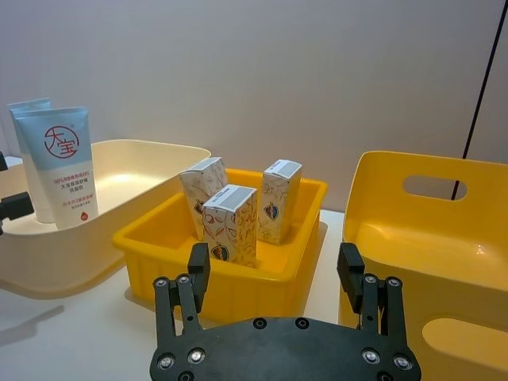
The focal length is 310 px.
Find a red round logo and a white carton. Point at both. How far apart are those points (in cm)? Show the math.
Red round logo: pixel (62, 142), depth ≈ 36.3 cm
White carton: pixel (281, 178), depth ≈ 37.7 cm
Difference in the image plane ≈ 26.1 cm
Depth difference = 37.7 − 36.3 = 1.4 cm
Straight-line distance = √(difference in the image plane² + depth difference²) = √(26.1² + 1.4²) = 26.1 cm
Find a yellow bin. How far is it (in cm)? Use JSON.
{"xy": [445, 246], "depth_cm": 43.0}
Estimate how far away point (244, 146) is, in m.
0.553
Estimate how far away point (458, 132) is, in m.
0.427
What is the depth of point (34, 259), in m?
0.297
